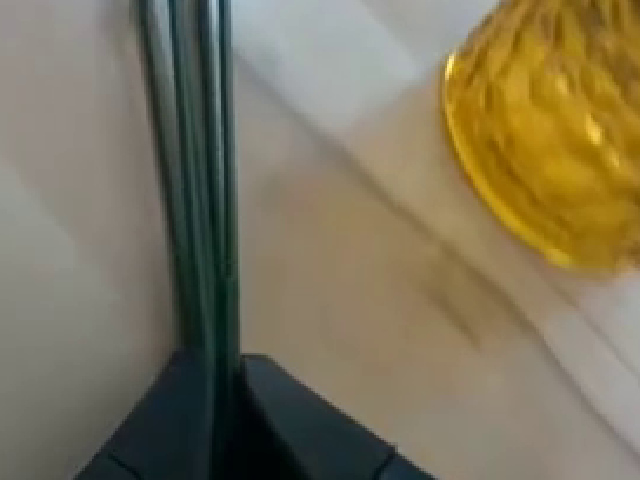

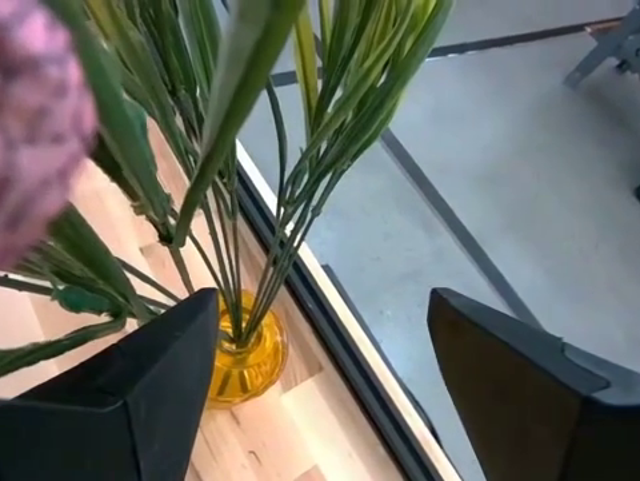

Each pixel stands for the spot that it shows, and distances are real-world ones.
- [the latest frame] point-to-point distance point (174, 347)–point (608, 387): 6.6 centimetres
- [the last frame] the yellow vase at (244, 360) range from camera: 26.3 centimetres
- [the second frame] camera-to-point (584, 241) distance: 185.0 centimetres
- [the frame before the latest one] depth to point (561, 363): 12.8 centimetres
